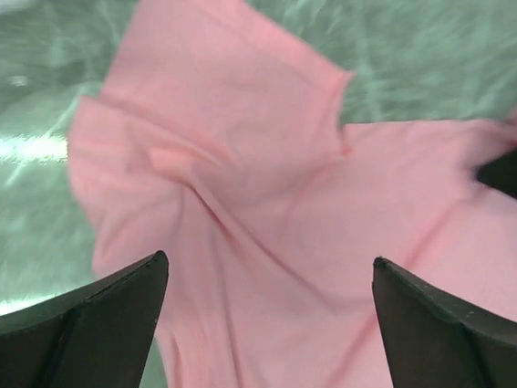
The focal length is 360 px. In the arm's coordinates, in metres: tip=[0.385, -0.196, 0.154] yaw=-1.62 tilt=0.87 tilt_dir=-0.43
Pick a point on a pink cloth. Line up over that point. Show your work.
Pink cloth: at (212, 159)
Spot straight below the gripper: (204, 229)
Error right in the picture ≈ 0.006 m
Error up in the picture ≈ 0.053 m
Picture right, in the arm's axes = (cos(yaw), sin(yaw)) = (cos(-1.62), sin(-1.62)) = (-0.049, -0.999)
Picture up, in the arm's axes = (-sin(yaw), cos(yaw)) = (0.999, -0.049)
Move = error right * picture right + error up * picture up = 0.006 * (-0.049, -0.999) + 0.053 * (0.999, -0.049) = (0.053, -0.009) m
Goal = tip + move = (0.385, -0.196) + (0.053, -0.009) = (0.438, -0.205) m
Distance to move = sqrt(0.053^2 + (-0.009)^2) = 0.054 m
Lined up already (within 0.02 m)? 0.054 >= 0.02, so no
